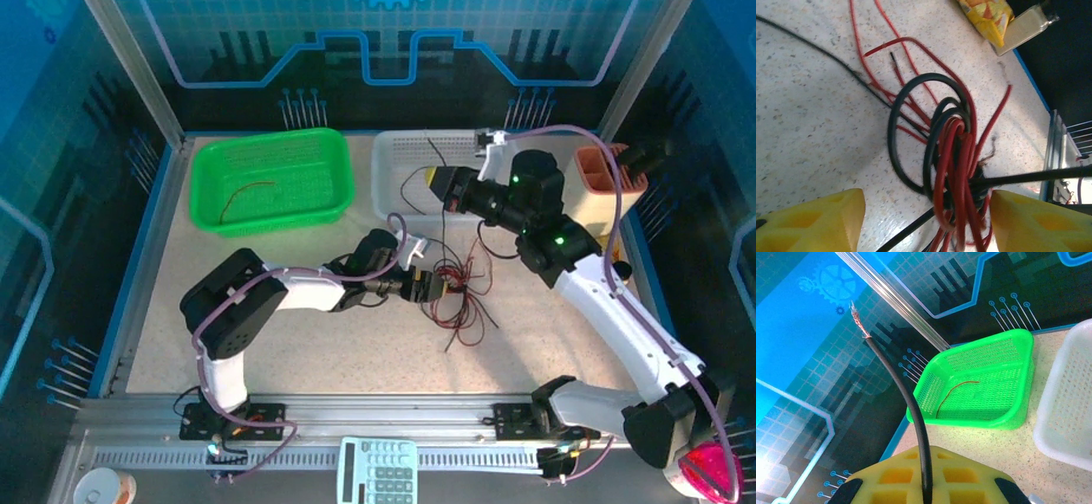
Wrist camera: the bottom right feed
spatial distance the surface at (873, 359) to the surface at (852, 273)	31.3 centimetres.
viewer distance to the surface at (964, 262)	54.2 centimetres.
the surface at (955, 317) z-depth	75.5 centimetres.
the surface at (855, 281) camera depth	73.8 centimetres.
